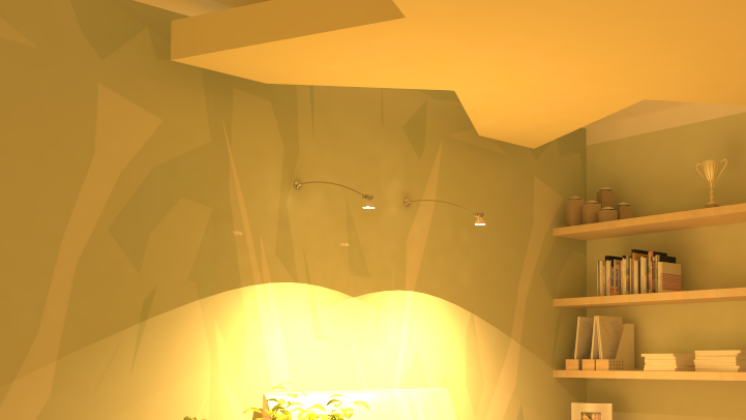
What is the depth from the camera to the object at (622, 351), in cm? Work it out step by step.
Edges: (625, 323), (625, 370)
Actual size parallel to the image plane ≈ 25.7 cm
Size in pixels = 370 − 323 = 47 px
Focal length ≈ 920 px
Distance from the camera = focal length × actual size ÷ size in pixels = 920 × 25.7 ÷ 47 = 503.1 cm
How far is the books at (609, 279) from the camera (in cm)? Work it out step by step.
Edges: (608, 261), (608, 294)
Actual size parallel to the image plane ≈ 18.3 cm
Size in pixels = 294 − 261 = 33 px
Distance from the camera = focal length × actual size ÷ size in pixels = 920 × 18.3 ÷ 33 = 510.2 cm
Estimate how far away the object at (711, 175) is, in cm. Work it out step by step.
Edges: (711, 159), (714, 206)
Actual size parallel to the image plane ≈ 24.0 cm
Size in pixels = √((714 − 711)² + (206 − 159)²) = 47 px
Distance from the camera = focal length × actual size ÷ size in pixels = 920 × 24.0 ÷ 47 = 469.8 cm
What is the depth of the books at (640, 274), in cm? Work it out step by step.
Edges: (639, 250), (640, 293)
Actual size parallel to the image plane ≈ 22.9 cm
Size in pixels = √((640 − 639)² + (293 − 250)²) = 43 px
Distance from the camera = focal length × actual size ÷ size in pixels = 920 × 22.9 ÷ 43 = 490.0 cm
